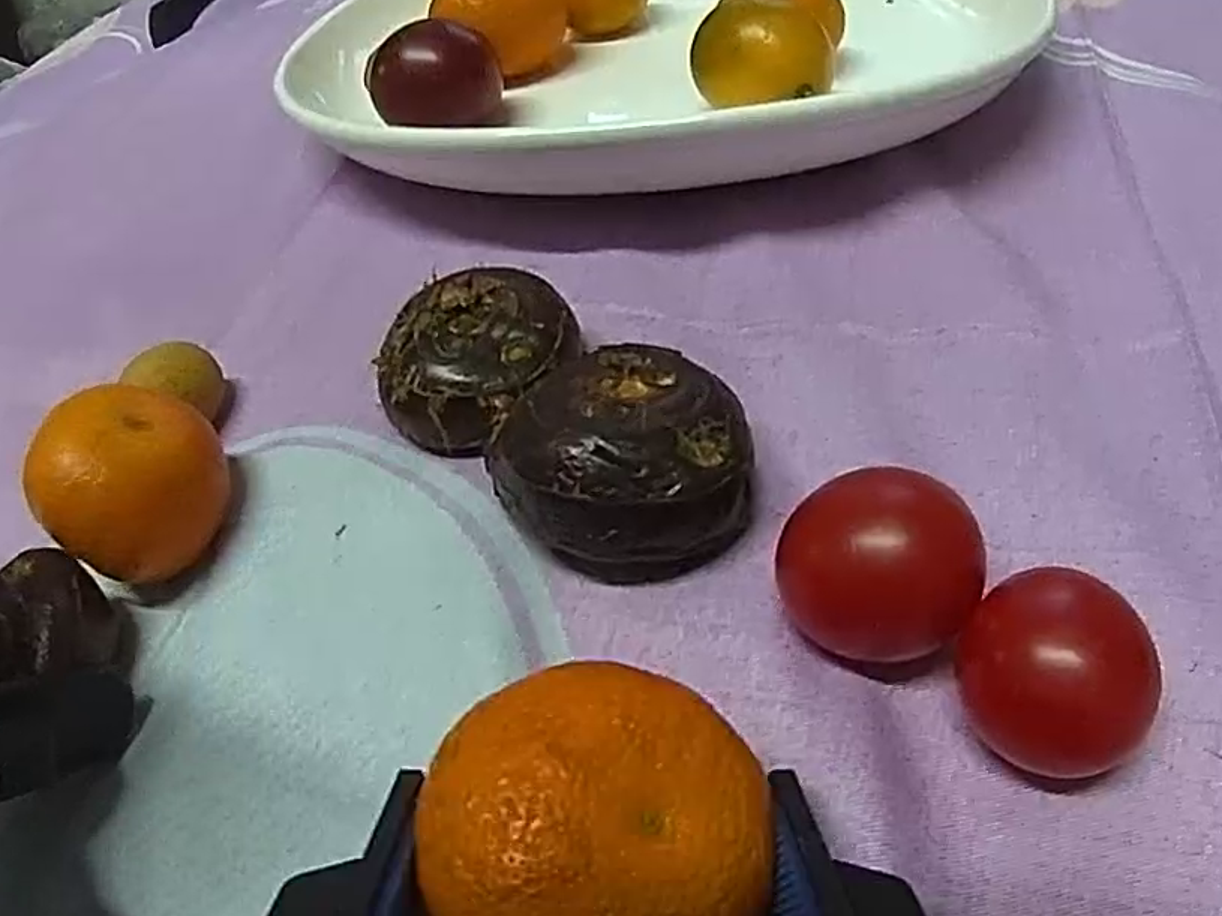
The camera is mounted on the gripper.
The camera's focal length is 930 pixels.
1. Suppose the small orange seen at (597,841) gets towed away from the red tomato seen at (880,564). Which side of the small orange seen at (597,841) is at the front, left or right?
left
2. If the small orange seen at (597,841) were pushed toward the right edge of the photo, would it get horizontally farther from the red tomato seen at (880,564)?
no
